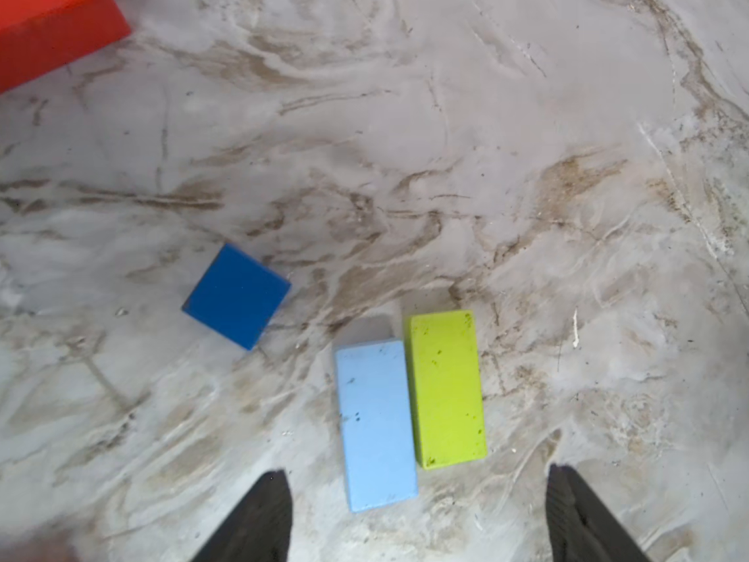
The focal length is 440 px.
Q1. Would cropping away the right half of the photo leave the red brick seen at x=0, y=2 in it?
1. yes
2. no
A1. 1.

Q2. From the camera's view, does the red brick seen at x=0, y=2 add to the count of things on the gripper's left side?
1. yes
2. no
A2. 1.

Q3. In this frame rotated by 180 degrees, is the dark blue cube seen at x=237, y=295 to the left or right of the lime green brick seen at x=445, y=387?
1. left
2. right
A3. 2.

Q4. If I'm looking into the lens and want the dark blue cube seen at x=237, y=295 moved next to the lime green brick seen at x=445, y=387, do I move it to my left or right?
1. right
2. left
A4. 2.

